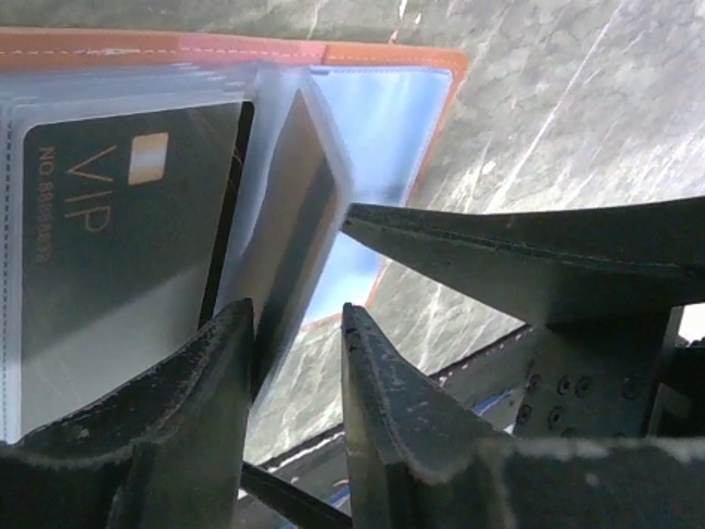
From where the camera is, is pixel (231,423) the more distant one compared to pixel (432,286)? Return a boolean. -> false
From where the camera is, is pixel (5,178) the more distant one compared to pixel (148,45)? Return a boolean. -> false
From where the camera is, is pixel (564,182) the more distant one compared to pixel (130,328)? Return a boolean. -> true
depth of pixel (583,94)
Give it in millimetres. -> 297mm
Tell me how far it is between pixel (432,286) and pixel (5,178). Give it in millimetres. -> 216mm
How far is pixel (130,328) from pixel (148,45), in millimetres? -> 65mm
